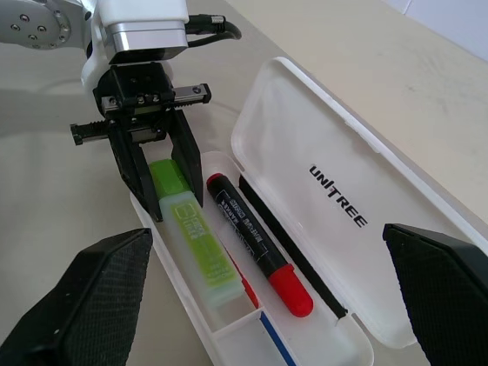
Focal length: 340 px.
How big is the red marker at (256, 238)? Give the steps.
Real size ≈ 12.9 cm
Endpoints: (213, 174), (308, 314)
Size in pixels = √((308 - 213)² + (314 - 174)²) = 169 px
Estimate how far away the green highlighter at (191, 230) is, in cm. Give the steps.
Real size ≈ 2.8 cm
Endpoints: (170, 243), (206, 223)
Size in pixels = √((206 - 170)² + (243 - 223)²) = 41 px
Distance from the camera = focal length × real size / size in pixels = 340 × 2.8 / 41 = 23.2 cm
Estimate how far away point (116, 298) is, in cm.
7.4
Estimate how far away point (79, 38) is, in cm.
26.7
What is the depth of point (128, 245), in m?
0.084
